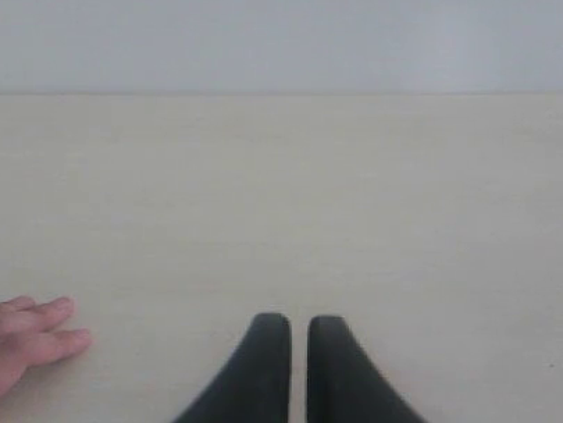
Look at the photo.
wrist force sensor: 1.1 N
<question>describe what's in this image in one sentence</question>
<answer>A robot gripper's two fingers point out over a mostly bare pale tabletop, with part of a person's hand at the left edge and a light wall behind.</answer>
<question>distance from camera to the spot at pixel 79,322?</question>
<answer>40.1 cm</answer>
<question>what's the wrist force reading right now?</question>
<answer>The wrist force sensor reads 1.1 N.</answer>
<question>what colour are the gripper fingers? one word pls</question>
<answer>Black</answer>
